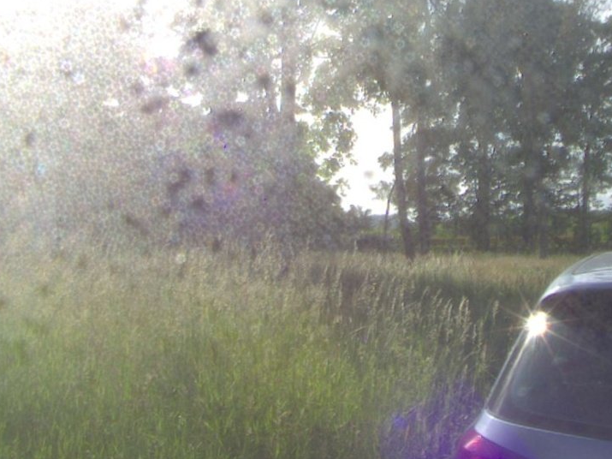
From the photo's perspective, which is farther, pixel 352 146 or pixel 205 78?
pixel 352 146

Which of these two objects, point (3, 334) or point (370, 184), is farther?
point (370, 184)

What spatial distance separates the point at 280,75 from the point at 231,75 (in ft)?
10.5

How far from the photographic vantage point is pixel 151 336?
19.1 ft

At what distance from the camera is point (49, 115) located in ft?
94.6

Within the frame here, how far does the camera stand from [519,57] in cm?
853

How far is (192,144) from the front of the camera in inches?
897

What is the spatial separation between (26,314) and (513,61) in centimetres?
532

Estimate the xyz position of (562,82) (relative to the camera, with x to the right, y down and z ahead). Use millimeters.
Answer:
(13695, -7544, 45190)

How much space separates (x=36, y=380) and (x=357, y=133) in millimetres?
17877

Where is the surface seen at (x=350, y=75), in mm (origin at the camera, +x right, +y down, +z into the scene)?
(1050, -3497, 20047)

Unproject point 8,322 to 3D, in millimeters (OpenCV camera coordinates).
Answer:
(-1969, 592, 5537)

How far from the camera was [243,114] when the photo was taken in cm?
2153

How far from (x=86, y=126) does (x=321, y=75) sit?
270 inches

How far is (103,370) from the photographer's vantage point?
4794 millimetres

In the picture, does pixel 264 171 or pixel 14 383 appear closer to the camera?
pixel 14 383

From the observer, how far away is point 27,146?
31819 mm

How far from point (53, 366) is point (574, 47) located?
4.68 metres

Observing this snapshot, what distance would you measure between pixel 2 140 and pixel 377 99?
38.6 feet

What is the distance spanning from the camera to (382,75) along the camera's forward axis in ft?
66.3

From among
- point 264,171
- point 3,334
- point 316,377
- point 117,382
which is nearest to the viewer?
point 316,377

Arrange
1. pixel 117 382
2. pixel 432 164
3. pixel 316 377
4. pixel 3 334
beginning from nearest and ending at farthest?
pixel 316 377 < pixel 117 382 < pixel 3 334 < pixel 432 164

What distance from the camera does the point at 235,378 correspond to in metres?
4.88
